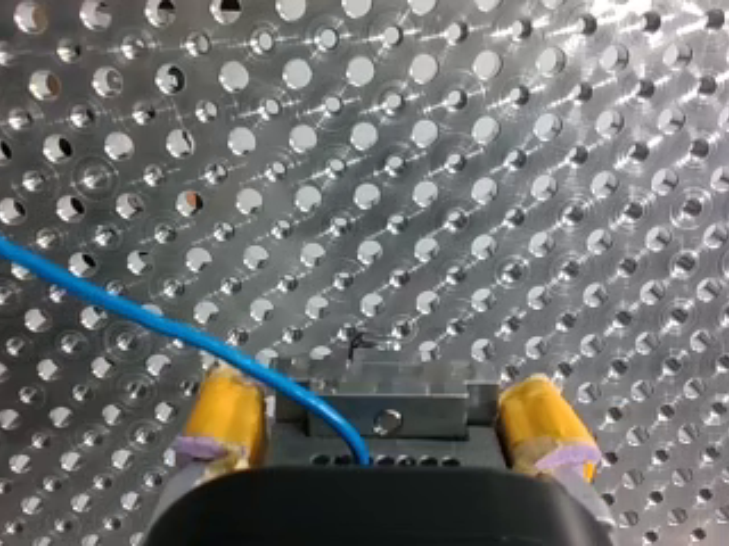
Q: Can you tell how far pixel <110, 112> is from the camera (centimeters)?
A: 22.3 centimeters
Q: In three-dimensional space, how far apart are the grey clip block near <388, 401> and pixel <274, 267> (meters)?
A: 0.132 meters
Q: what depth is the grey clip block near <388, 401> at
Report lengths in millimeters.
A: 116 millimeters
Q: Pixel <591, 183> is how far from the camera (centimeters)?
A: 23.1 centimeters
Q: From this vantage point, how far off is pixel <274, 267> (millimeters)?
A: 241 millimeters
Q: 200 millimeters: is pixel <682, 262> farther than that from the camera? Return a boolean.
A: True
